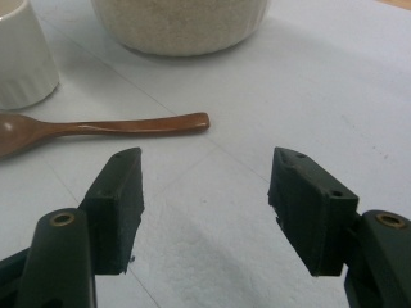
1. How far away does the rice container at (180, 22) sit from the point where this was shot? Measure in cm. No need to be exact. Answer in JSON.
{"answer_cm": 21}
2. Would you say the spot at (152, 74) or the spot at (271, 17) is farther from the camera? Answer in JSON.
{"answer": "spot at (271, 17)"}
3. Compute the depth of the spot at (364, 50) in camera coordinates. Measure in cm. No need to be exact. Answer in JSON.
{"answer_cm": 27}
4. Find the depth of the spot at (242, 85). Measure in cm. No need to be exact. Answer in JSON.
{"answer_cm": 23}
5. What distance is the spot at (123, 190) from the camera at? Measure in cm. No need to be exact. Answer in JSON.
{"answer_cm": 7}
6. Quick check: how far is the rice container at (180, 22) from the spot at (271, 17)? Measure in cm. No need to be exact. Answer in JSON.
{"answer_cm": 15}
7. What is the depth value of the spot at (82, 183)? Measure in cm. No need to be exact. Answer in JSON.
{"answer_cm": 17}
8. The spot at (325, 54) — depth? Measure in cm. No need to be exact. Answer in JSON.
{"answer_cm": 27}
